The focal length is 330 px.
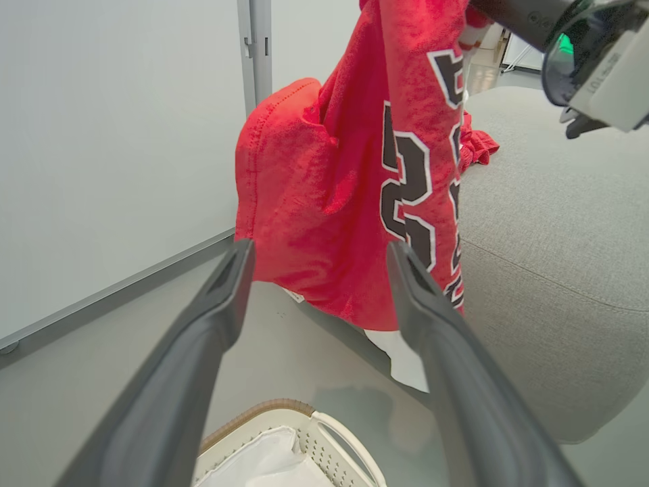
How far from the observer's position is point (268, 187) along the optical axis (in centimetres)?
22.4

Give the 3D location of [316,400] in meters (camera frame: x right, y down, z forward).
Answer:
(-0.013, 0.274, 0.582)

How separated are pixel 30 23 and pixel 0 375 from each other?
1.941ft

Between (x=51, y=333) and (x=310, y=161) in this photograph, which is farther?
(x=51, y=333)

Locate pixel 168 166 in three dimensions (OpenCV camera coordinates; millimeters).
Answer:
(-308, -153, 633)

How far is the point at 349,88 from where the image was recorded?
7.37 inches

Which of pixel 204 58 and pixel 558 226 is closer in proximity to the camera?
pixel 558 226

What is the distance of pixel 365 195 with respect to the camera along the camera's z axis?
21.8 cm

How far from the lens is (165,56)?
53.9cm

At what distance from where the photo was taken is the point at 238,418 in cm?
40.0

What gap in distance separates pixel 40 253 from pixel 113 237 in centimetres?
11.7

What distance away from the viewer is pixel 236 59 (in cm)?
64.4

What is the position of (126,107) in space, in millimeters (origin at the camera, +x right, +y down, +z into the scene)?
(-334, -231, 529)

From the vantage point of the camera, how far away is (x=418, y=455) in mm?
527

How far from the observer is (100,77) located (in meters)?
0.481

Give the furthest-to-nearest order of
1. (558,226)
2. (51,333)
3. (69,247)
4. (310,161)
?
(51,333) → (69,247) → (558,226) → (310,161)

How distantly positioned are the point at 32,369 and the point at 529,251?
0.833 m

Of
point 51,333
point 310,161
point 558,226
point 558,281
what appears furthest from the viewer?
point 51,333

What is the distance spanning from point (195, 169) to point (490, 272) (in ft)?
1.906

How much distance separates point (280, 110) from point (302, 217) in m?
0.070

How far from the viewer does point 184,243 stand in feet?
2.435

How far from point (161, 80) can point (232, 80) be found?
151mm

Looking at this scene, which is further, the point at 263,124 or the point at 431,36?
the point at 263,124
